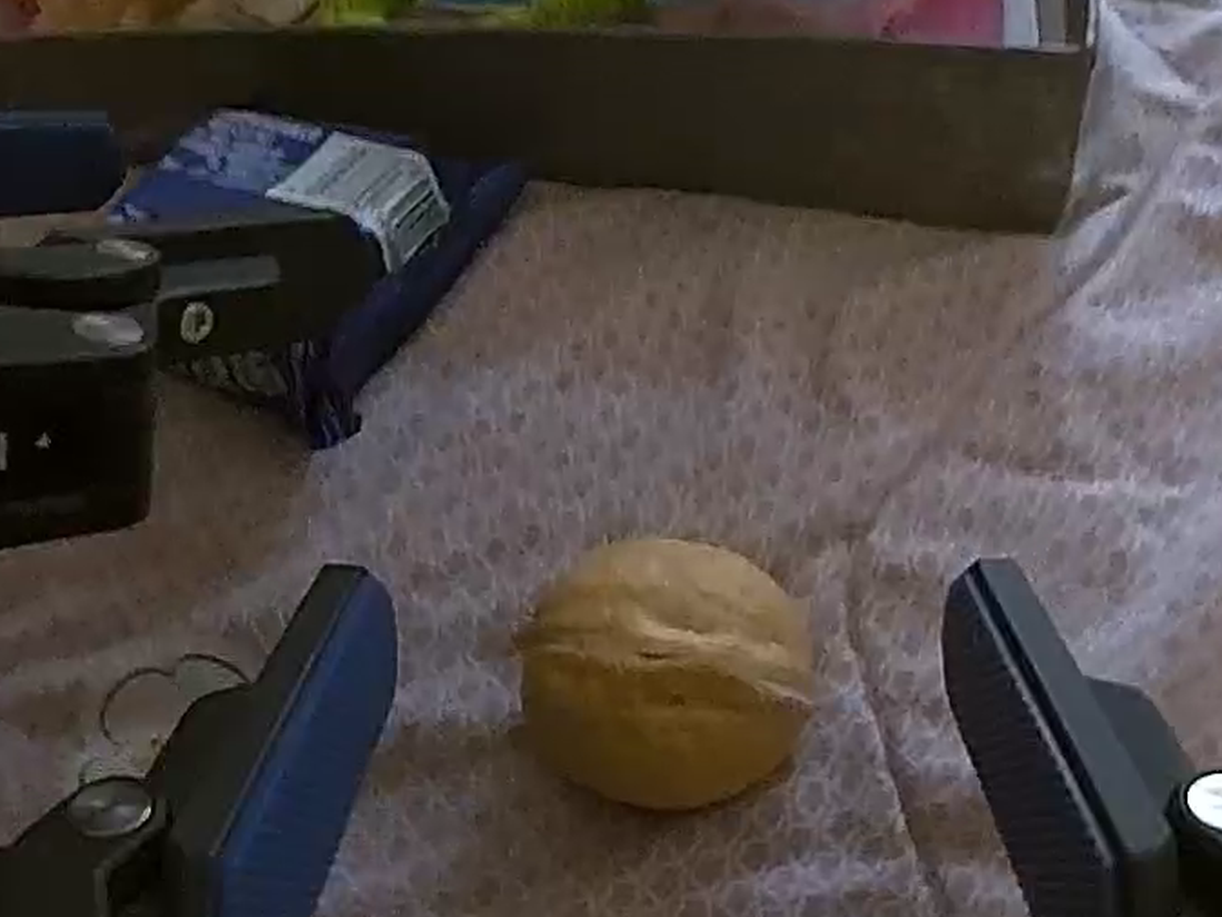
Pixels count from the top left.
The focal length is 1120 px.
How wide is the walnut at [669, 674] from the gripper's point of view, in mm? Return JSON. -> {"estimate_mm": 34}
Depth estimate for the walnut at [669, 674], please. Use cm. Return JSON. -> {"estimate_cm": 11.6}
